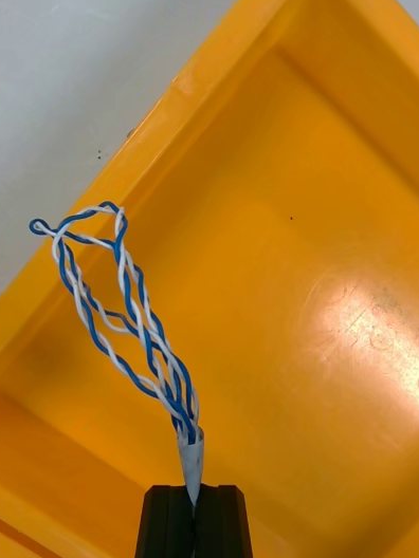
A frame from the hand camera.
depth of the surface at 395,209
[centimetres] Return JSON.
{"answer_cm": 26.7}
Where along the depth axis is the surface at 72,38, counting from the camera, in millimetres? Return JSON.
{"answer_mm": 234}
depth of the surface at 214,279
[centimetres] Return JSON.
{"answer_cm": 26.0}
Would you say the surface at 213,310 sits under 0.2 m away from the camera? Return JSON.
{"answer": false}
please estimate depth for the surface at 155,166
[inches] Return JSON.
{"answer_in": 7.5}
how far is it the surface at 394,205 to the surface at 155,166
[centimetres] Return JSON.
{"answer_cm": 16.0}
